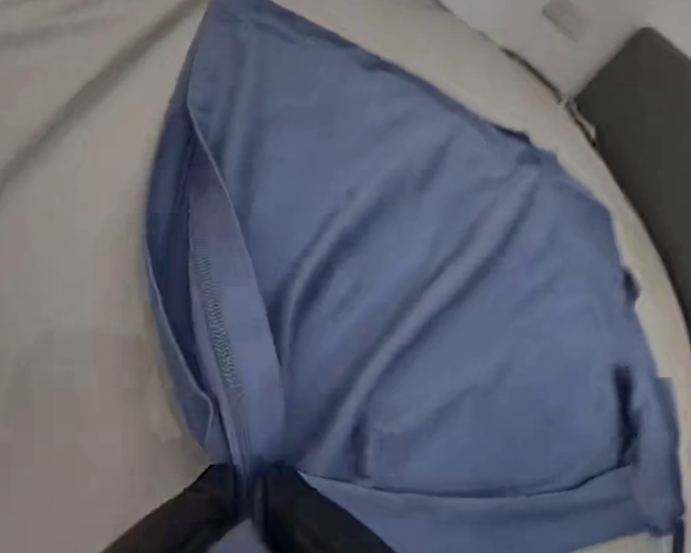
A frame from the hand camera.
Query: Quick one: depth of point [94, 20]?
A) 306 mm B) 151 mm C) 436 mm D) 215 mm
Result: D)
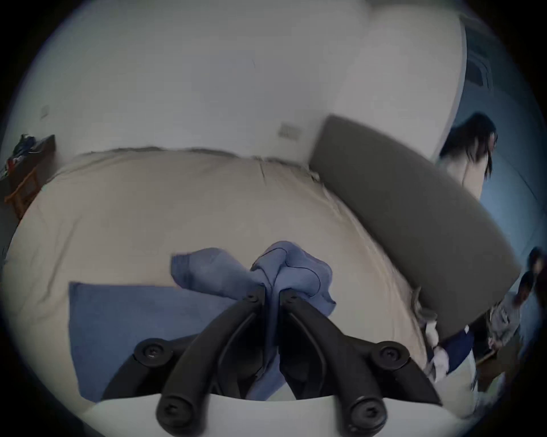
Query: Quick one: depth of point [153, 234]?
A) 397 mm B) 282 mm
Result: A)
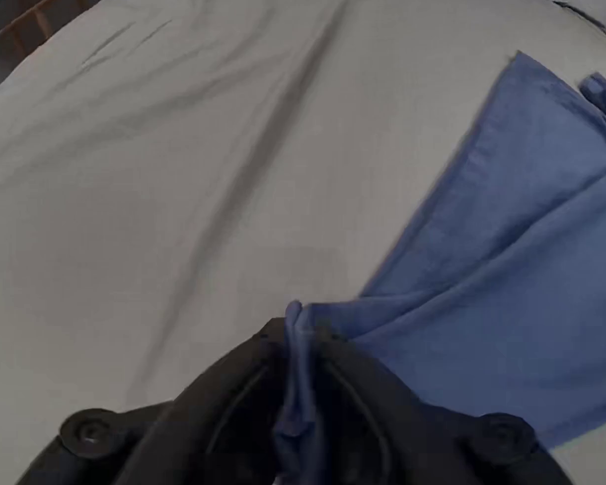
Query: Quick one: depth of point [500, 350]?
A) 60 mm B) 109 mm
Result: B)
